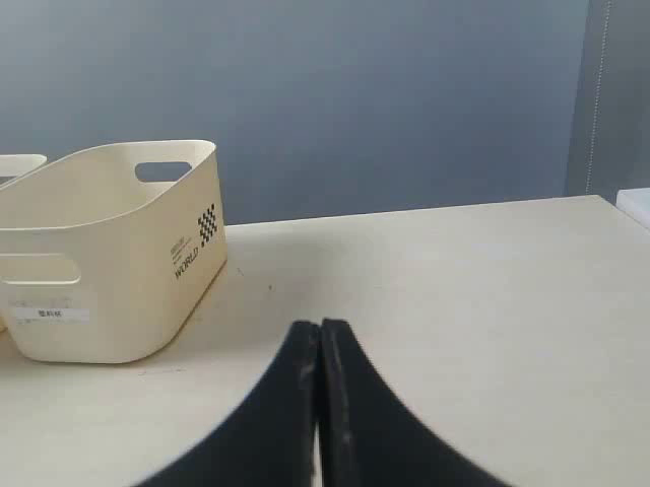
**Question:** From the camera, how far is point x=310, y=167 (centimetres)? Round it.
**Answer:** approximately 89 cm

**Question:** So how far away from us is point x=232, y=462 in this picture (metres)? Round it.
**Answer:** approximately 0.06 m

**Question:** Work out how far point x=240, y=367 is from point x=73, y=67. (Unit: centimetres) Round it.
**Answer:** approximately 66 cm

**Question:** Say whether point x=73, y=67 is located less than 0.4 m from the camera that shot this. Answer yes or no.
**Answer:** no

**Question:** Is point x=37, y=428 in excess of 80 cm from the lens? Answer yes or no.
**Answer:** no

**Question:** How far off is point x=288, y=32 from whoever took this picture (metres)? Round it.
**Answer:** approximately 0.80 m

